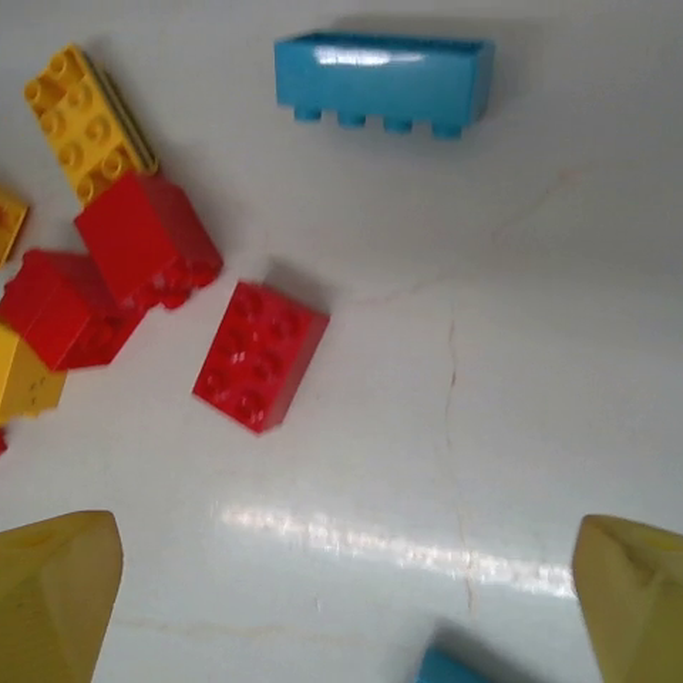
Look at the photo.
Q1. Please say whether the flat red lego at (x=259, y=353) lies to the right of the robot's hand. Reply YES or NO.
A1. NO

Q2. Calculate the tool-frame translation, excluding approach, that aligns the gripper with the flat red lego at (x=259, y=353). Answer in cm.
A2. left 3.1 cm, down 2.1 cm

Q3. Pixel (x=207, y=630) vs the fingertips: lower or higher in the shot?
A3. lower

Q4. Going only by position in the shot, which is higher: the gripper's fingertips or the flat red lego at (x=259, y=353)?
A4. the flat red lego at (x=259, y=353)

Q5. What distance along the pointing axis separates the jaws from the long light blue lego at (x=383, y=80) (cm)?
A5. around 11.4 cm

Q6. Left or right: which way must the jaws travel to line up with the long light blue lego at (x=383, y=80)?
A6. right

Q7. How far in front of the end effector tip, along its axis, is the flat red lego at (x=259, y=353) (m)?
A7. around 0.106 m

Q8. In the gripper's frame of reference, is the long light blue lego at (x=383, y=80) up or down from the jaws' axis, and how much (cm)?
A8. up 6.7 cm

